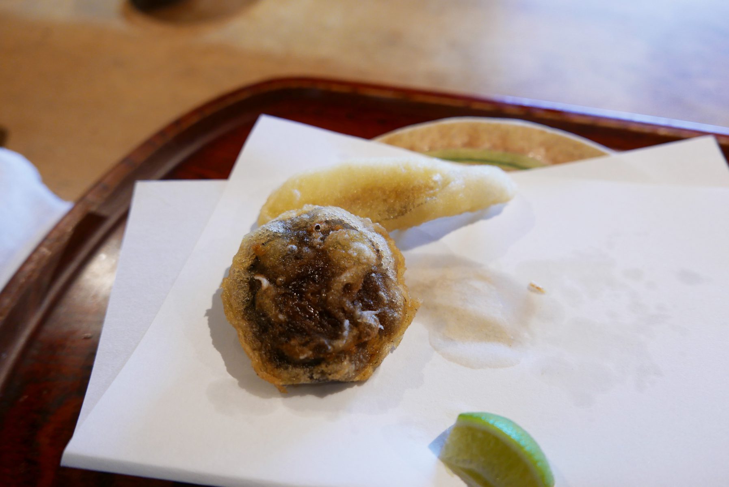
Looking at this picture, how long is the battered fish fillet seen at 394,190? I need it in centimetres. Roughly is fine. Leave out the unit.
9
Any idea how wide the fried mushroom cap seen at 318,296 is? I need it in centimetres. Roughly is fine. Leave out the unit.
5
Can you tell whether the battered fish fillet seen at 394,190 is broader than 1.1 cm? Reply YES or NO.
YES
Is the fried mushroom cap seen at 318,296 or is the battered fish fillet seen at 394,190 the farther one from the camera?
battered fish fillet
